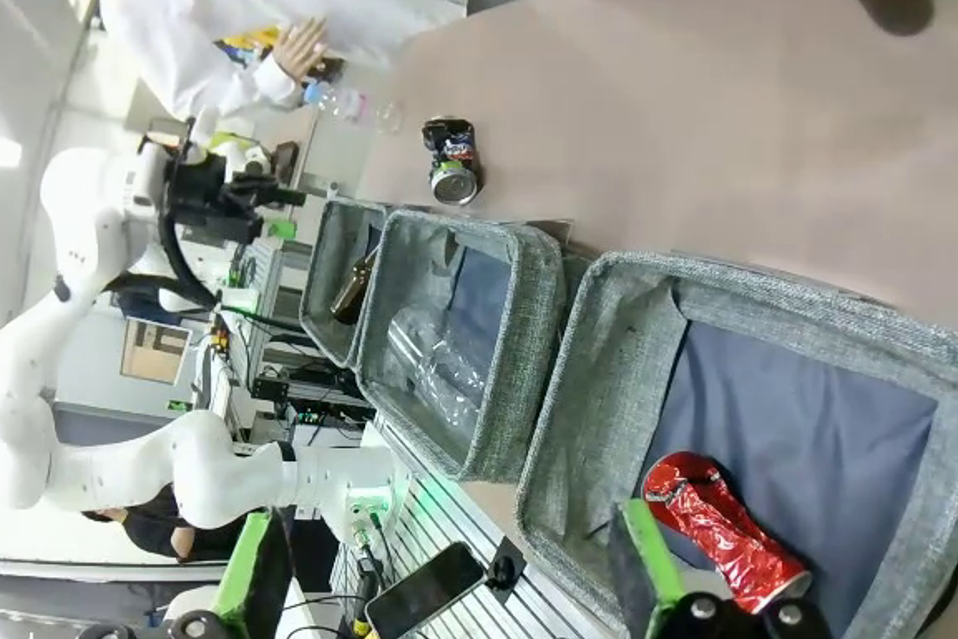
- Estimate the dark can at (455, 176)'s real width, not how big it looks in the image. (in cm)
- About 5.6 cm.
